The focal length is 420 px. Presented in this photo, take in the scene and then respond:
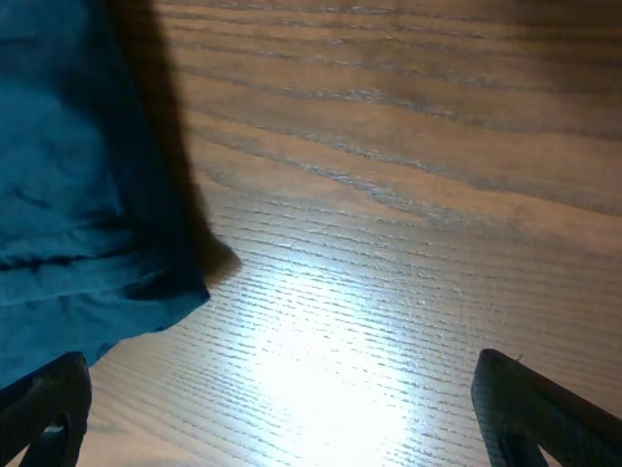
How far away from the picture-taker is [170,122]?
0.743 ft

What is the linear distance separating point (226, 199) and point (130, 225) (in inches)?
2.04

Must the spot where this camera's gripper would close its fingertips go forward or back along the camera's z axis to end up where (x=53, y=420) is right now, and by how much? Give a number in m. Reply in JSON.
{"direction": "back", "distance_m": 0.017}

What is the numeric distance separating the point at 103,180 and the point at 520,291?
202 millimetres

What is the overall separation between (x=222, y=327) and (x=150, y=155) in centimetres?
10.6

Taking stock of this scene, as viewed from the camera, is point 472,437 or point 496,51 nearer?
point 496,51

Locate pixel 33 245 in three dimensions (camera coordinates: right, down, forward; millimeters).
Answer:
(-140, 6, 201)

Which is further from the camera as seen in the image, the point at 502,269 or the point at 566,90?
the point at 502,269

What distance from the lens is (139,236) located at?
8.04 inches

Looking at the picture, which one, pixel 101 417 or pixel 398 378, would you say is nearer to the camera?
pixel 398 378

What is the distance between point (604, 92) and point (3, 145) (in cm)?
27.2

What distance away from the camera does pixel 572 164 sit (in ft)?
0.598

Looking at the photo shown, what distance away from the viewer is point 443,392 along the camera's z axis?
21.7cm

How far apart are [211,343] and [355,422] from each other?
0.094m

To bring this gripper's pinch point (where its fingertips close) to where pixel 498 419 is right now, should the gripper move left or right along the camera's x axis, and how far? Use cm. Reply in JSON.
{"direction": "right", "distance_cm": 4.4}

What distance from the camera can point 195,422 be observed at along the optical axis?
26.5 cm

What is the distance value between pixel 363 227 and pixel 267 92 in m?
0.083

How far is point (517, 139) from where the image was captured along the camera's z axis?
186 mm

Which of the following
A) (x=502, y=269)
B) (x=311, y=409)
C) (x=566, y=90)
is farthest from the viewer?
(x=311, y=409)

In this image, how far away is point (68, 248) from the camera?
0.649 feet

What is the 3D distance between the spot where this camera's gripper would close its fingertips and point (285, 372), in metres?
0.152

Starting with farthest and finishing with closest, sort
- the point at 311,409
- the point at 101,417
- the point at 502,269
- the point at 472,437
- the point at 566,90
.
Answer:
the point at 101,417
the point at 311,409
the point at 472,437
the point at 502,269
the point at 566,90

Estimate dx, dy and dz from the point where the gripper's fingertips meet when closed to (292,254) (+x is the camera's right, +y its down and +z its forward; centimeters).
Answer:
(-0.3, -2.3, 12.9)

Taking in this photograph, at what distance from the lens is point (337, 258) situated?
0.217 meters

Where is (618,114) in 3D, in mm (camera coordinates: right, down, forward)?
(121, -47, 175)

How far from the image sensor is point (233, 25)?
8.13 inches

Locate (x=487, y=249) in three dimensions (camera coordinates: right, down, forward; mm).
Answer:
(80, 7, 198)
